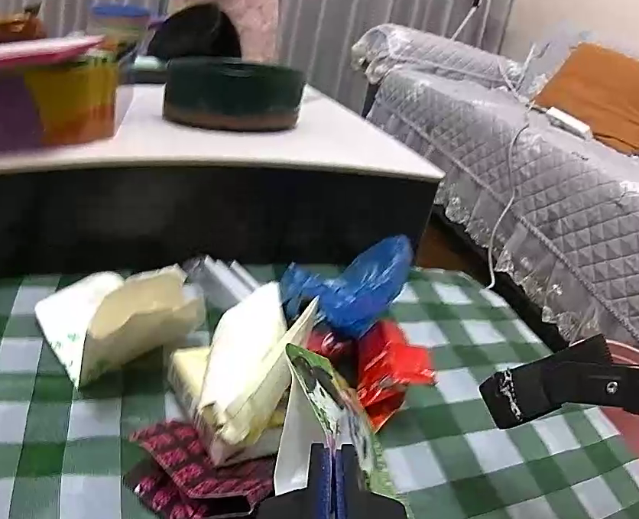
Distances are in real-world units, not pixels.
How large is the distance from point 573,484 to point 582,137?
1.278 meters

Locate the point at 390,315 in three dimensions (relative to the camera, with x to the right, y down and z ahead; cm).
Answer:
(5.7, 4.5, 37.6)

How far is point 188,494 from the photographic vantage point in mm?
188

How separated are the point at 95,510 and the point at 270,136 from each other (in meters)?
0.351

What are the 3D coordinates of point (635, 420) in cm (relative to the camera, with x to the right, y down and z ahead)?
(41.6, 19.4, 48.8)

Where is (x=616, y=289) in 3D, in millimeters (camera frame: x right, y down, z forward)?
(553, 35, 754)

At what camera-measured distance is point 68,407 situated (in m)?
0.241

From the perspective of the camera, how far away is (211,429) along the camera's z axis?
0.216 meters

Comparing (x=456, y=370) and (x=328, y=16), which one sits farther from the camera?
(x=328, y=16)

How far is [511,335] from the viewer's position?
0.388 m

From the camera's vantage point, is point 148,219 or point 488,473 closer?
point 488,473

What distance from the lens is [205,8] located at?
703 mm

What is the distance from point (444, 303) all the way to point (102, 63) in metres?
0.361

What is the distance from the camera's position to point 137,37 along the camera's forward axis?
0.748m

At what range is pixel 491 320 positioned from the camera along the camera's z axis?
404mm

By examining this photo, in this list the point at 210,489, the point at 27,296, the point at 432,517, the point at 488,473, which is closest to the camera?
the point at 210,489

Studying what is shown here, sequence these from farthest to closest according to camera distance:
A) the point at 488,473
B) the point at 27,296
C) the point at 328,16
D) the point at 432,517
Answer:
the point at 328,16 → the point at 27,296 → the point at 488,473 → the point at 432,517

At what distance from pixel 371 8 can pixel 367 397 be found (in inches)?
89.22

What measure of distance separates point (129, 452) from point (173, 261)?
0.189 m

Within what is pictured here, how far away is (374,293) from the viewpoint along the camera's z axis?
26.9 cm

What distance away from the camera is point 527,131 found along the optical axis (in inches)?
39.90

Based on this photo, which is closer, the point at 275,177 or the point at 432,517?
the point at 432,517

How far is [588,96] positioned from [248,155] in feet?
4.924
